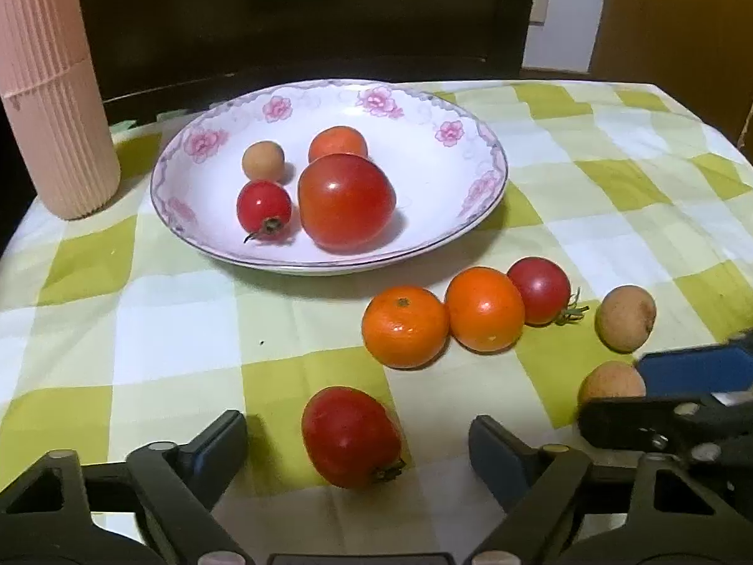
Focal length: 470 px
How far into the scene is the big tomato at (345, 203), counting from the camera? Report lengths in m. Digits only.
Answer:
0.19
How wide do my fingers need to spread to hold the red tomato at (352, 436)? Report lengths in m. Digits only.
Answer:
0.03
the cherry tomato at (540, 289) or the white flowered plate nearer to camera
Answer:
cherry tomato
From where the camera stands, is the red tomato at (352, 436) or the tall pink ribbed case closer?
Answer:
red tomato
